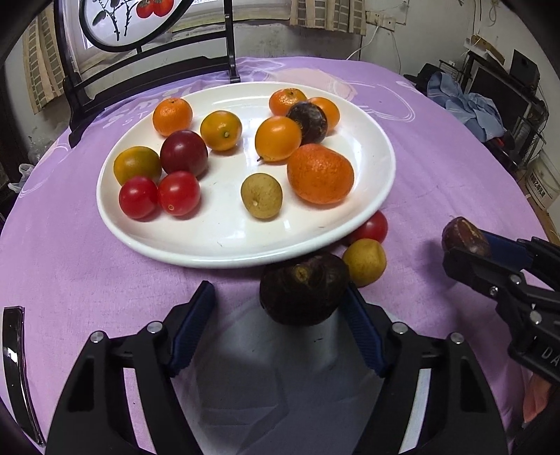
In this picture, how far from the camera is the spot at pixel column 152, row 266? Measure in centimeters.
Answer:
roughly 12.5 centimeters
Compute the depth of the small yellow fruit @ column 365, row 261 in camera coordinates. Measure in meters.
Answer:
roughly 0.108 meters
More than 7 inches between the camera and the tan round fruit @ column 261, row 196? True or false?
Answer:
false
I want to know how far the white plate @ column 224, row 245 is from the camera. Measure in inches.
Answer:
roughly 4.9 inches
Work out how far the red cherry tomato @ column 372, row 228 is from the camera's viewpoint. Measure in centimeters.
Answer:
roughly 12.3 centimeters
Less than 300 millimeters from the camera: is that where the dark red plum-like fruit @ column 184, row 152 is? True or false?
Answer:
true
